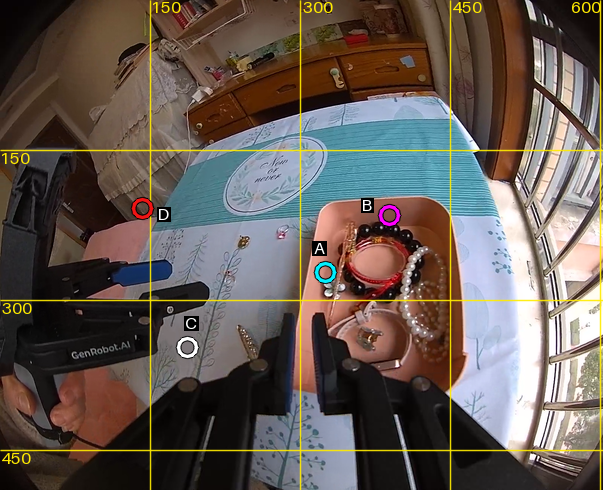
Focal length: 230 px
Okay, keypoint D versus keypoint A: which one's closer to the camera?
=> keypoint A
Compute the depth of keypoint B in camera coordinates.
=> approximately 22.4 cm
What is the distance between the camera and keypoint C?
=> approximately 26.8 cm
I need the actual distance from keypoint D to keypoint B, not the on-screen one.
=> approximately 205.2 cm
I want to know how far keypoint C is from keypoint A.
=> approximately 21.0 cm
